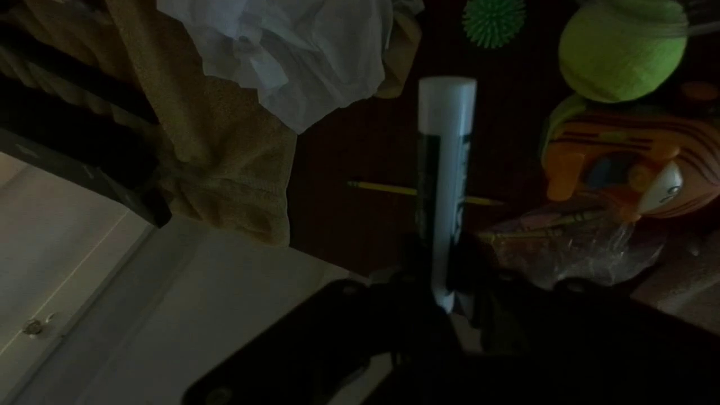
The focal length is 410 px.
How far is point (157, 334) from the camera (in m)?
1.80
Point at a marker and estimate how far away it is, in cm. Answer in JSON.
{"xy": [446, 140], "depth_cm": 13.6}
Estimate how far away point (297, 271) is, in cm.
196.9
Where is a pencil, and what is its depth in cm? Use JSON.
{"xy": [382, 187], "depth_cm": 46.1}
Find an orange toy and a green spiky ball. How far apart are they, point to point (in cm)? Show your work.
Orange toy: pixel (636, 163), depth ~ 27.5 cm
Green spiky ball: pixel (493, 22), depth ~ 27.2 cm
Gap in the image plane ~ 13.4 cm
Depth gap = 27.5 - 27.2 = 0.3 cm
Straight-line distance = sqrt(gap in the image plane**2 + depth gap**2) = sqrt(13.4**2 + 0.3**2) = 13.4 cm
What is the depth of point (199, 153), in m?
0.51
